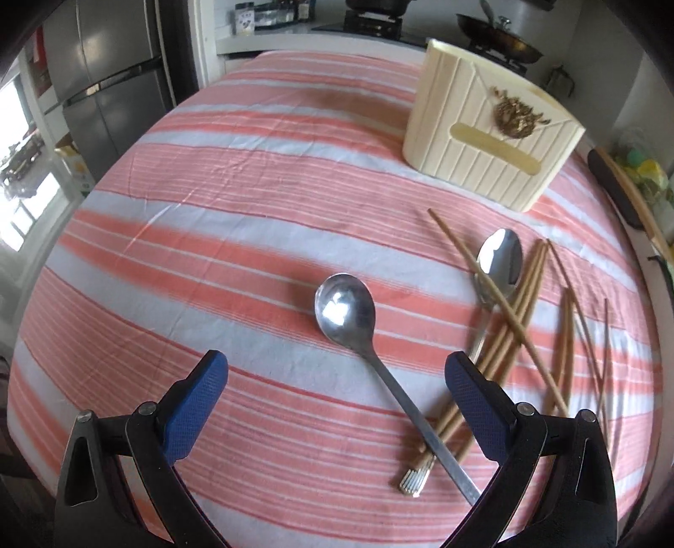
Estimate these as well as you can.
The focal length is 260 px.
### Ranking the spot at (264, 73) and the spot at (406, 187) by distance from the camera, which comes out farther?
spot at (264, 73)

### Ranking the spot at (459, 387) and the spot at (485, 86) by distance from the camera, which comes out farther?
spot at (485, 86)

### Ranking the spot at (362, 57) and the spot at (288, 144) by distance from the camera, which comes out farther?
spot at (362, 57)

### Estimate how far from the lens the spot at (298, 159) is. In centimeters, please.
22.3

